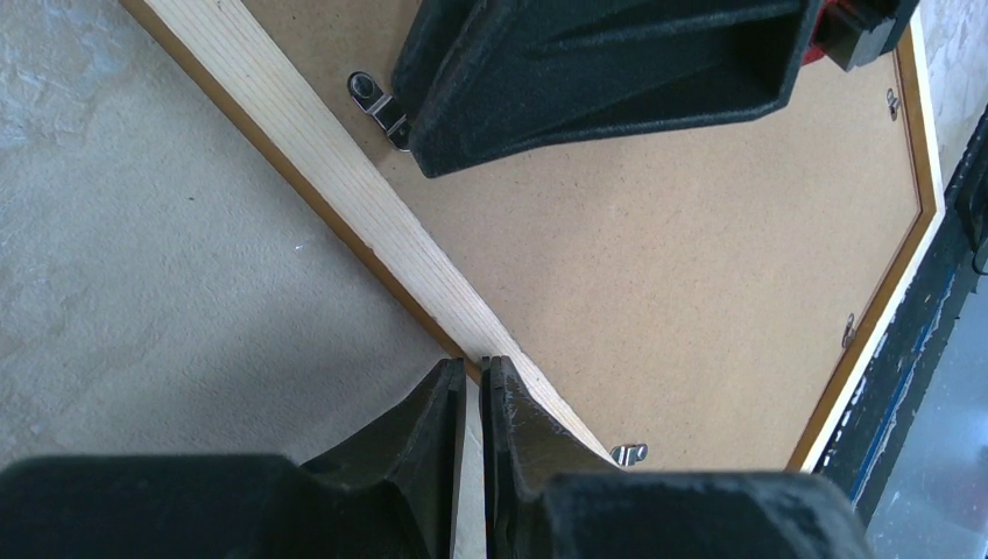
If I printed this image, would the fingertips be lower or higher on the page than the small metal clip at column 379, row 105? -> Lower.
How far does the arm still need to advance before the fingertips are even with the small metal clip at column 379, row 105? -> 1.6 in.
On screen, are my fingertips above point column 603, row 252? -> No.
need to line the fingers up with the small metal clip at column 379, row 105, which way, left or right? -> Left.
